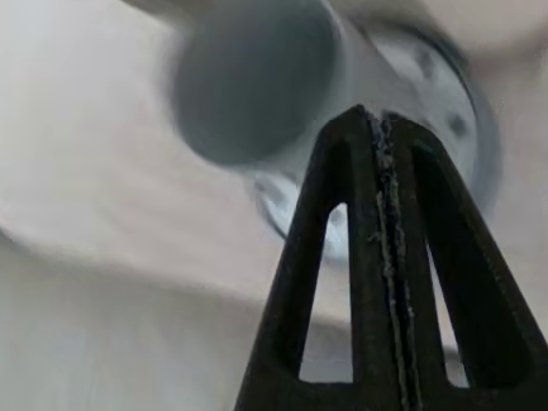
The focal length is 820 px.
The cup at pixel column 251, row 72 is at a depth of 0.332 metres.
Pixel column 496, row 75 is at a depth of 0.415 metres.
Pixel column 14, row 43 is at a depth of 0.592 metres.
Pixel column 251, row 129 is at a depth of 0.329 metres.
Pixel column 49, row 161 is at a depth of 0.560 metres.
Pixel column 127, row 372 is at a depth of 1.475 metres.
The distance between the lens and pixel column 80, row 90 is 0.555 metres.
